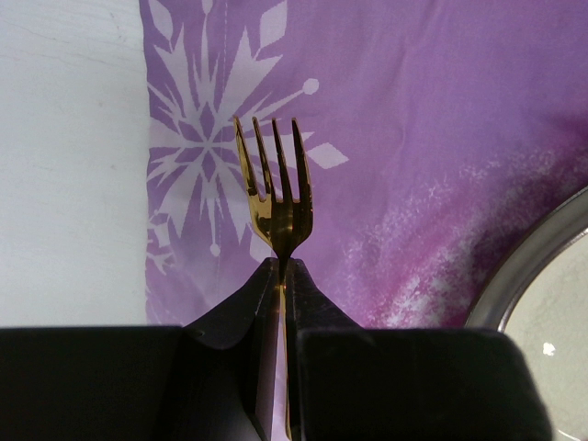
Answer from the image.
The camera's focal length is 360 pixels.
<question>Camera-wise, the spot at pixel 414,412 or the spot at pixel 276,166, which is closer?</question>
<answer>spot at pixel 414,412</answer>
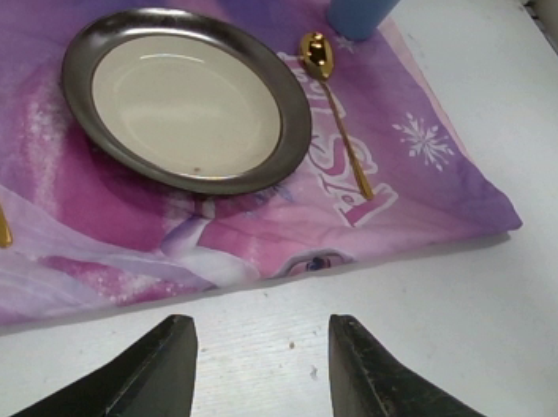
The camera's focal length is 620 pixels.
<question>Camera-wise, the spot at pixel 506,27 or the spot at pixel 433,196, which is closer?</question>
<answer>spot at pixel 433,196</answer>
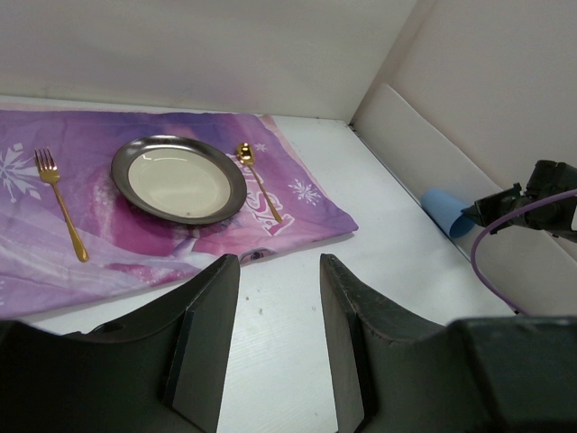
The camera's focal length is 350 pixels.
<question>Camera-wise, the spot at pixel 110,282 or the spot at pixel 299,242, which is closer?</question>
<answer>spot at pixel 110,282</answer>
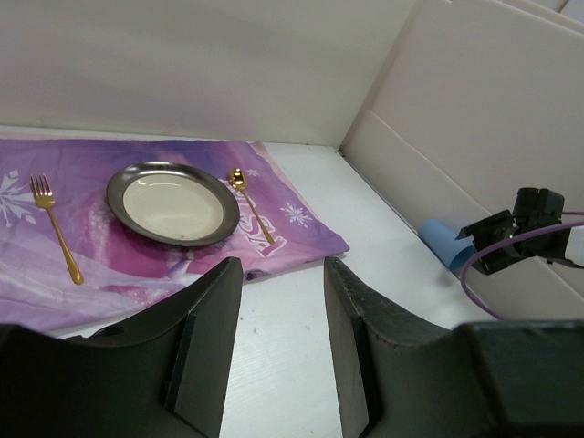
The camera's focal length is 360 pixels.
<question>Camera-wise, the spot at pixel 5,149 or the spot at pixel 71,358, which is closer?</question>
<answer>spot at pixel 71,358</answer>
